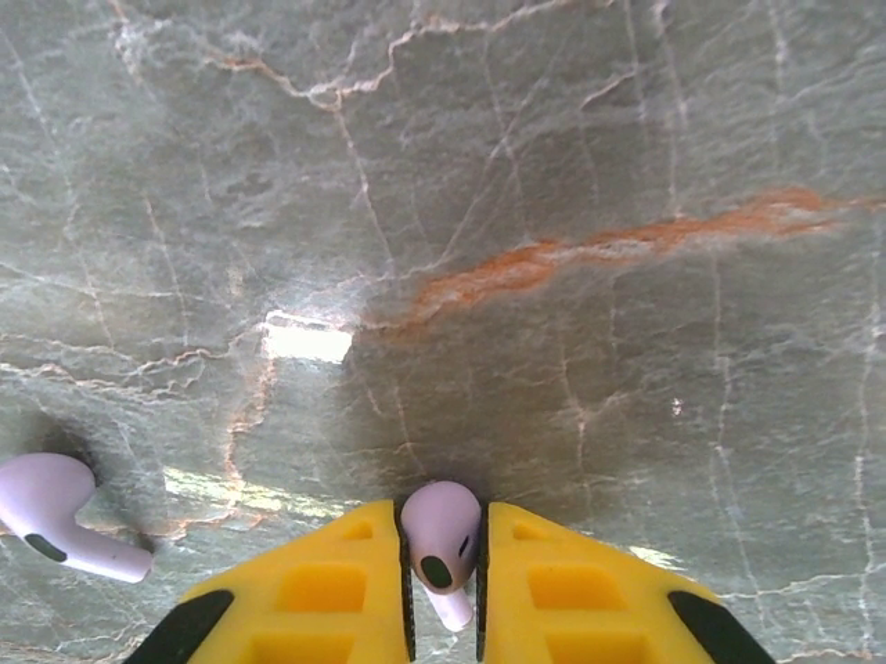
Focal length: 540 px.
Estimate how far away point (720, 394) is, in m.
0.077
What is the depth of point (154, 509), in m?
0.102
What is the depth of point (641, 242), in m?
0.069
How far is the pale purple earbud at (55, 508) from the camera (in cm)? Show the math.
Real size ≈ 2.5 cm
Opposite edges: (18, 457), (102, 574)
Size in pixels = √((102 − 18)² + (574 − 457)²) = 144 px
Distance from the camera = focal length × real size / size in pixels = 540 × 2.5 / 144 = 9.4 cm
